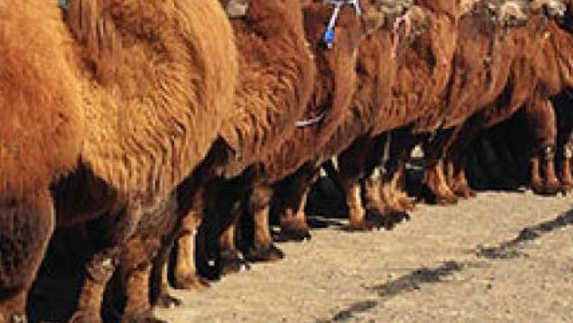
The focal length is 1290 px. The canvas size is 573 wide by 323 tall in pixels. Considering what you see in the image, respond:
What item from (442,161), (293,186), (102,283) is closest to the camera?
(102,283)

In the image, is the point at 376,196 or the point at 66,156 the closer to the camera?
the point at 66,156

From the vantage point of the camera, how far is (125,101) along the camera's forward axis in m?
5.63

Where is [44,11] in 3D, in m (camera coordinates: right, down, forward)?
(-1.05, -0.65, 5.59)

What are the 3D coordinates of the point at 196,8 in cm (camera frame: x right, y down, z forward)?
(-41, -69, 579)

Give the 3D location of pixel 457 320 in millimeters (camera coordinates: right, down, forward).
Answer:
(1092, 1017, 8249)

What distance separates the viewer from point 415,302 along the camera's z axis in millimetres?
8785

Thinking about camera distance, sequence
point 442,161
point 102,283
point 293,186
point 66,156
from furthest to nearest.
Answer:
point 442,161 → point 293,186 → point 102,283 → point 66,156

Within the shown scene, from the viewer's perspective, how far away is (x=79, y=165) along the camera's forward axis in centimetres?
565

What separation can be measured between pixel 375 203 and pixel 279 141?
4.26 metres

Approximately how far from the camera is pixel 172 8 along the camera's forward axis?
18.8ft

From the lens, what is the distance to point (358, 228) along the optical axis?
12.0m

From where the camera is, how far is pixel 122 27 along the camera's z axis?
18.7ft

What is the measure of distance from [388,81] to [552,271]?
7.09 ft

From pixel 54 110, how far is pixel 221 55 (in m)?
0.85

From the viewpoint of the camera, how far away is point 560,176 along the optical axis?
614 inches

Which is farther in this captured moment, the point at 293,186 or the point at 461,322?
the point at 293,186

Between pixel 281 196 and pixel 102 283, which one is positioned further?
pixel 281 196

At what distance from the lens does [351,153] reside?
39.2 feet

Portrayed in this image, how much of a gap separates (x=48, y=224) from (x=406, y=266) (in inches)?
205

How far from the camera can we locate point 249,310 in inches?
340

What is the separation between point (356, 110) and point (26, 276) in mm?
5526

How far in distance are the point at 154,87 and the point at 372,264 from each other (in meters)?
4.93
